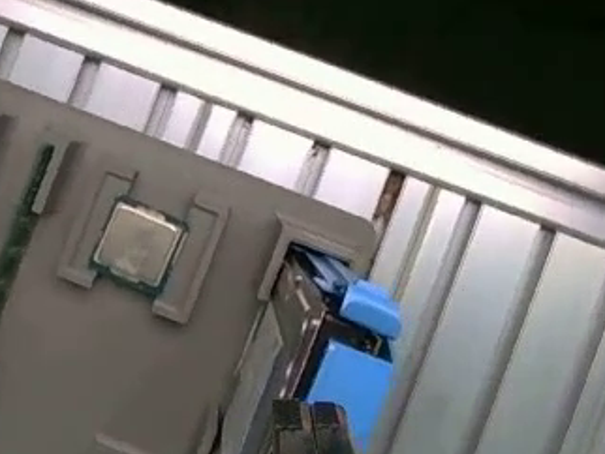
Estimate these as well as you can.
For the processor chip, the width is 3.4 cm.
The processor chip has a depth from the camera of 34.4 cm.
